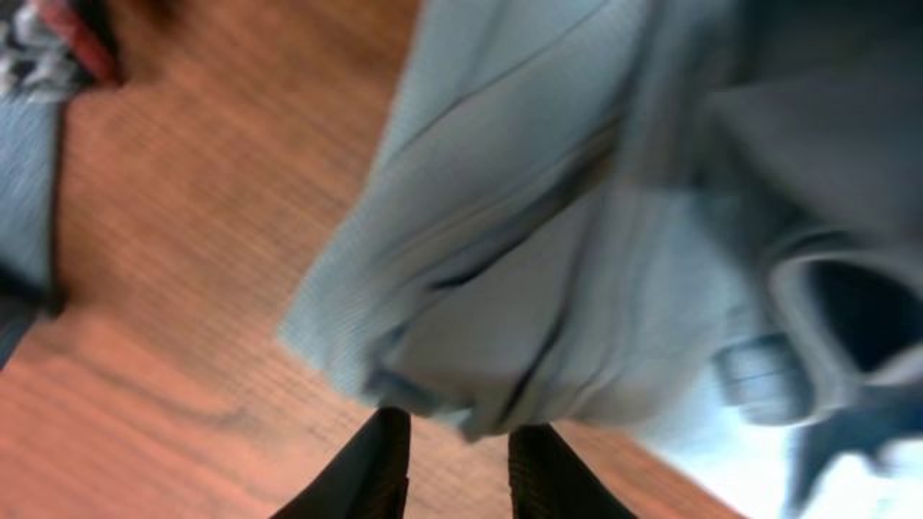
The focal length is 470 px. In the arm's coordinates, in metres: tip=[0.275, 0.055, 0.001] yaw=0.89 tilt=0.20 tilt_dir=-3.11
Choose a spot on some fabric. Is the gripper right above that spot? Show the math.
Fabric: pixel (636, 216)
Where the gripper would land: (464, 399)
Offset right in the picture ~ 0.032 m
Offset up in the picture ~ 0.044 m
Picture right, in the arm's axes = (cos(yaw), sin(yaw)) = (cos(0.89), sin(0.89)) = (0.629, 0.777)
Picture up, in the arm's axes = (-sin(yaw), cos(yaw)) = (-0.777, 0.629)
Move = offset right * picture right + offset up * picture up = 0.032 * (0.629, 0.777) + 0.044 * (-0.777, 0.629) = (-0.014, 0.053) m
Target = tip + move = (0.275, 0.055) + (-0.014, 0.053) = (0.261, 0.108) m
Length of the move = sqrt((-0.014)**2 + 0.053**2) = 0.055 m
Lined up (within 0.02 m)? 0.055 >= 0.02, so no
